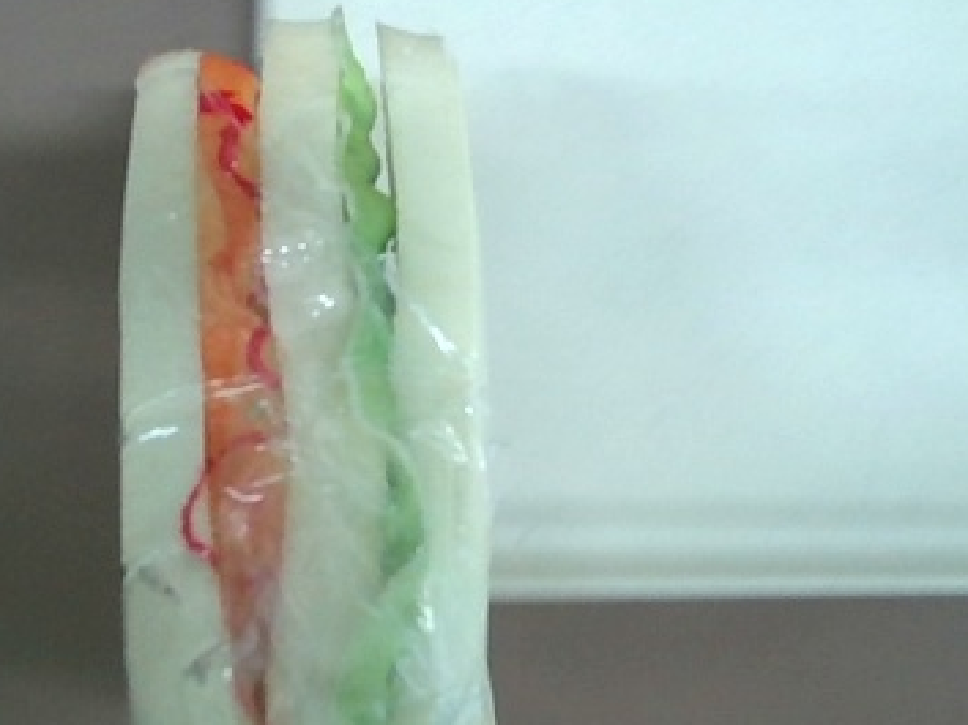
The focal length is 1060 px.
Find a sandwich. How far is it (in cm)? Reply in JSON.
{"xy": [304, 510], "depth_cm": 10.9}
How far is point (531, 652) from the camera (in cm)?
25.7
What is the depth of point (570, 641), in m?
0.259
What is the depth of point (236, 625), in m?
0.105
